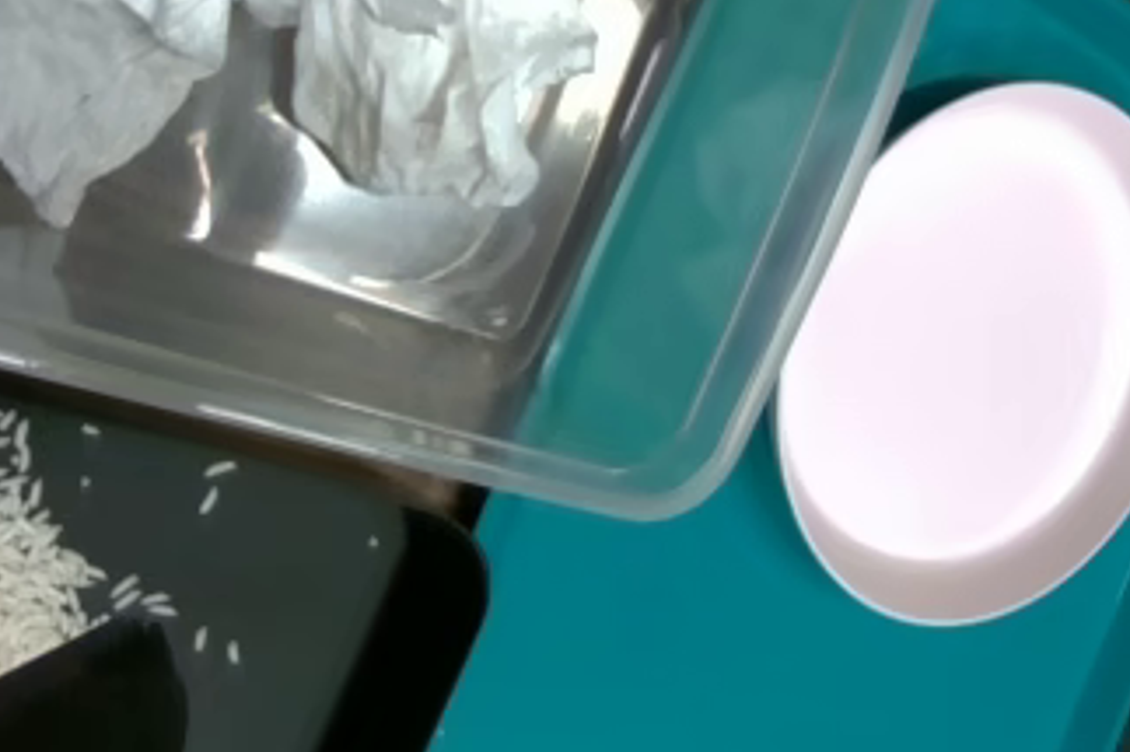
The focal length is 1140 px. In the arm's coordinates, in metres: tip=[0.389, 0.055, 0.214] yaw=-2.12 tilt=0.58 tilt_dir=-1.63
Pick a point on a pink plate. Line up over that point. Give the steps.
Pink plate: pixel (984, 382)
Going straight down, the gripper lands at: (282, 260)
Offset right in the picture: about 0.235 m
Offset up in the picture: about -0.065 m
Picture right, in the arm's axes = (cos(yaw), sin(yaw)) = (cos(-2.12), sin(-2.12)) = (-0.522, -0.853)
Picture up, in the arm's axes = (-sin(yaw), cos(yaw)) = (0.853, -0.522)
Move = offset right * picture right + offset up * picture up = 0.235 * (-0.522, -0.853) + (-0.065) * (0.853, -0.522) = (-0.178, -0.167) m
New position = tip + move = (0.389, 0.055) + (-0.178, -0.167) = (0.211, -0.112) m
Length of the move = sqrt((-0.178)^2 + (-0.167)^2) = 0.244 m
Lined up before the move (within 0.02 m)? 0.244 >= 0.02, so no
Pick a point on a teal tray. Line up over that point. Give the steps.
Teal tray: pixel (718, 743)
Going straight down, the gripper lands at: (282, 260)
Offset right in the picture: about 0.127 m
Offset up in the picture: about -0.175 m
Picture right, in the arm's axes = (cos(yaw), sin(yaw)) = (cos(-2.12), sin(-2.12)) = (-0.522, -0.853)
Picture up, in the arm's axes = (-sin(yaw), cos(yaw)) = (0.853, -0.522)
Move = offset right * picture right + offset up * picture up = 0.127 * (-0.522, -0.853) + (-0.175) * (0.853, -0.522) = (-0.216, -0.017) m
New position = tip + move = (0.389, 0.055) + (-0.216, -0.017) = (0.173, 0.038) m
Length of the move = sqrt((-0.216)^2 + (-0.017)^2) = 0.217 m
Lined up before the move (within 0.02 m)? 0.217 >= 0.02, so no
